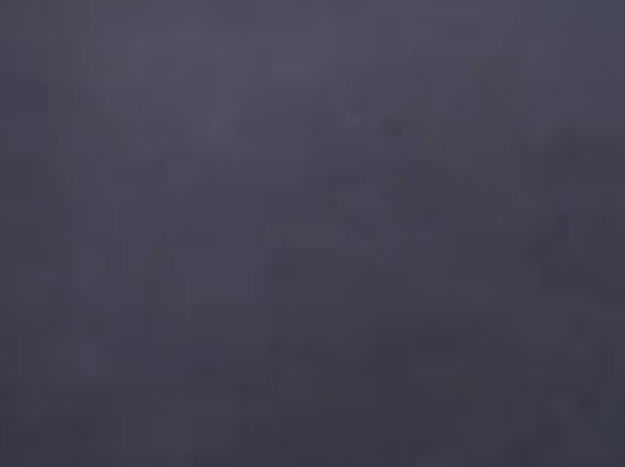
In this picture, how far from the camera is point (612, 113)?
The camera is 589 mm from point (612, 113).
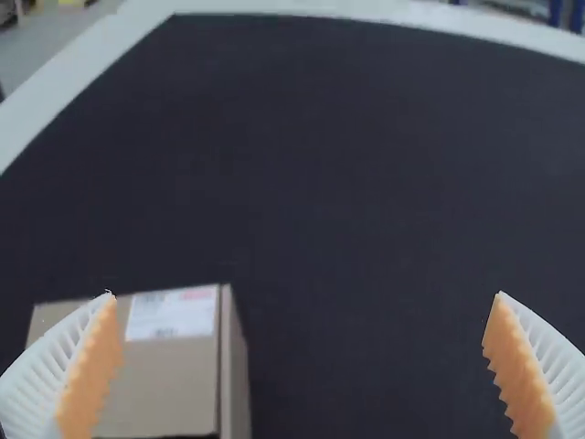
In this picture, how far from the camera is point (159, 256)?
The camera is 527 mm from point (159, 256).
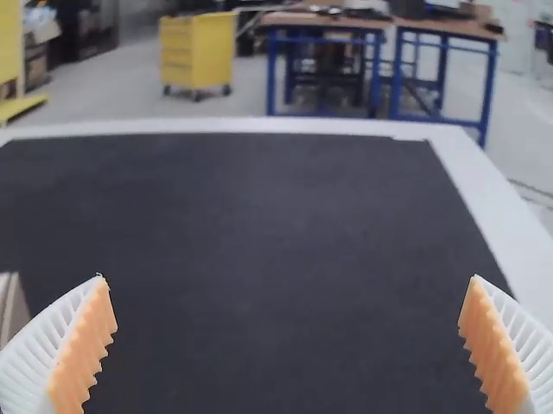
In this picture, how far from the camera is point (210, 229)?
The camera is 617 mm from point (210, 229).
